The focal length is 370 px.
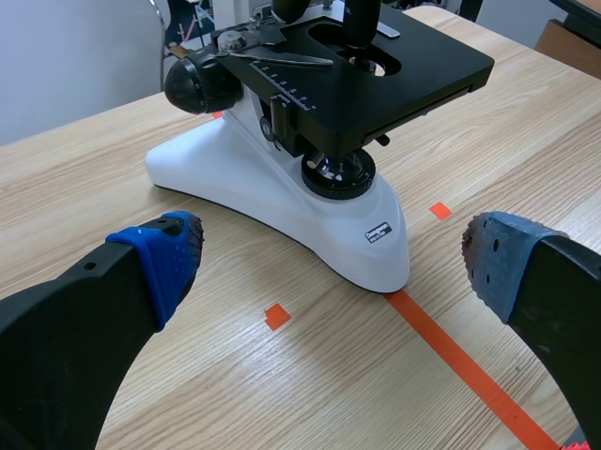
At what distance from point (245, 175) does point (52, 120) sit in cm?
125.1

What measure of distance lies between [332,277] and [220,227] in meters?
0.13

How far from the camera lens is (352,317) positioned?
12.87 inches

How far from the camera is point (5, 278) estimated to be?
1.135ft

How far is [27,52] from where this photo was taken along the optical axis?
111.5cm

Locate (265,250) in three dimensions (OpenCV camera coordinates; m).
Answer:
(-0.038, 0.019, 0.370)

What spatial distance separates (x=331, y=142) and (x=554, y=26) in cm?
97.6

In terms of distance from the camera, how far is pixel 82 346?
74mm

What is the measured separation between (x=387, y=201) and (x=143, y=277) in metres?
0.26

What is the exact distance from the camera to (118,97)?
4.545 feet

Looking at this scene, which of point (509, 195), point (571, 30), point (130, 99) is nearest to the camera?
point (509, 195)

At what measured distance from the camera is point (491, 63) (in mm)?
234

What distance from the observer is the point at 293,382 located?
11.50 inches

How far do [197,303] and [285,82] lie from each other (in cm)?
20.9

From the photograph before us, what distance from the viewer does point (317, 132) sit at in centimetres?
20.6

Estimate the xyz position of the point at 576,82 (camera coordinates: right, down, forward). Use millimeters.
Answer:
(432, -237, 579)

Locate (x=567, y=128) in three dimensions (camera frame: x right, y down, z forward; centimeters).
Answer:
(36.5, -14.2, 50.5)

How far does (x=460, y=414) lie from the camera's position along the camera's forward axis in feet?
0.91

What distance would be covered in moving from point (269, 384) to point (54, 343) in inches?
9.69

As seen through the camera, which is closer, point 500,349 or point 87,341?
point 87,341

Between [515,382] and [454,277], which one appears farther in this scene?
[454,277]

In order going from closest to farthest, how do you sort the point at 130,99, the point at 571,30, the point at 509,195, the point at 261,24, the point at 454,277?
the point at 261,24
the point at 454,277
the point at 509,195
the point at 571,30
the point at 130,99

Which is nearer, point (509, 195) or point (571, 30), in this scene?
point (509, 195)
